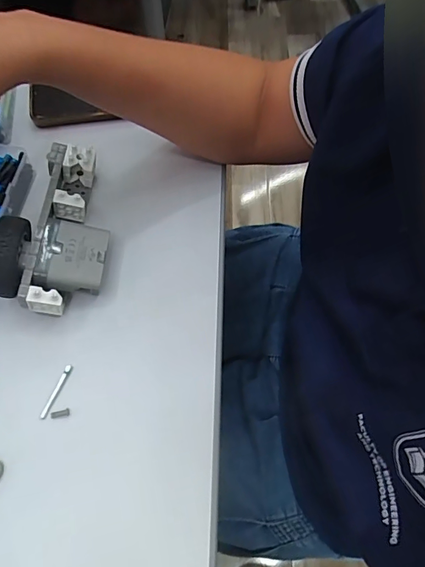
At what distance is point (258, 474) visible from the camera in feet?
1.393

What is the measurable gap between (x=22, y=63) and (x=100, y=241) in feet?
0.446

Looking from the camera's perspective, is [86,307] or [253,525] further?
[253,525]

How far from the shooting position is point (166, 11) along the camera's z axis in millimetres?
1189

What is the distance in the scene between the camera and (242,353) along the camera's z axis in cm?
51.2

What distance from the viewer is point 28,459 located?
29.3 cm

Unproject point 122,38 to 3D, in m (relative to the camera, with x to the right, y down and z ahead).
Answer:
(-0.064, -0.174, 0.286)

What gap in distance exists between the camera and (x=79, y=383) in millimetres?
315

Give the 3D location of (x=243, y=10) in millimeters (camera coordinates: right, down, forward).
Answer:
(97, -861, 1274)

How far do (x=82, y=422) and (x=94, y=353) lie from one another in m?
0.052

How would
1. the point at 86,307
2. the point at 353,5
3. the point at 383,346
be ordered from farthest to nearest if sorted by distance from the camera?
1. the point at 353,5
2. the point at 86,307
3. the point at 383,346

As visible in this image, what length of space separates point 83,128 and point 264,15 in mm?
1105

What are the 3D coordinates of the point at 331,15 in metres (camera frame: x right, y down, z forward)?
(0.407, -0.918, 1.381)

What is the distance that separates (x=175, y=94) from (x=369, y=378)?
26.1 centimetres

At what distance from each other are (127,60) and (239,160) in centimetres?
13.7

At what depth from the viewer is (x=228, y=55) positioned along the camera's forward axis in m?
0.330

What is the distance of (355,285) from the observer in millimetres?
301

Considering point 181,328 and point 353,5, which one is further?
point 353,5

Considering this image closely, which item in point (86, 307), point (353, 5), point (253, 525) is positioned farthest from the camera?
point (353, 5)

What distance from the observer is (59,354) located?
32.2 cm

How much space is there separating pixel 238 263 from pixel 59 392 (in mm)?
277

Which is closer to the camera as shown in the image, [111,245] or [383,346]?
[383,346]

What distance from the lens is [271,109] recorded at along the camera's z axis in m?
0.341
